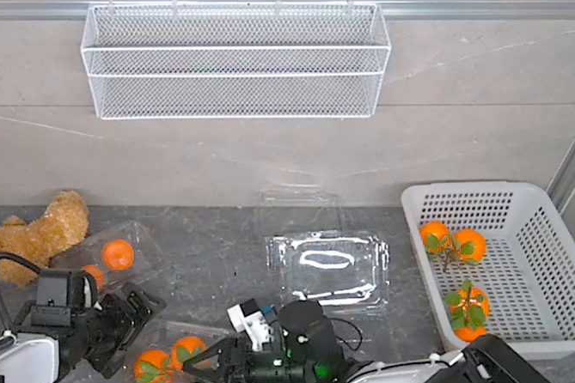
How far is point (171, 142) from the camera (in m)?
1.15
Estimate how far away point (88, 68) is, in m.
0.89
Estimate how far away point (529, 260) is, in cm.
112.4
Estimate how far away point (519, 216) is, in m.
1.15
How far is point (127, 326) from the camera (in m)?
0.86
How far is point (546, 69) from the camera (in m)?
1.04
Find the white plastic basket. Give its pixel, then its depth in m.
(531, 267), 1.119 m
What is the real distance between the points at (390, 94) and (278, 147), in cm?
22.0
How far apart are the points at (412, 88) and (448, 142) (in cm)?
14.5
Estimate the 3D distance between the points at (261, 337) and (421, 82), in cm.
51.8
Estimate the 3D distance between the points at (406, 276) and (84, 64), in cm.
65.4
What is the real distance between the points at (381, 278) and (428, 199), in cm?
22.0
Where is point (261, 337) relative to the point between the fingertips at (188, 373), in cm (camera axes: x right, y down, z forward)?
10.5, -5.4, -0.6
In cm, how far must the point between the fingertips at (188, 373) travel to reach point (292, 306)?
19.6
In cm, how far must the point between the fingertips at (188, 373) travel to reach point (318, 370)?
20.8
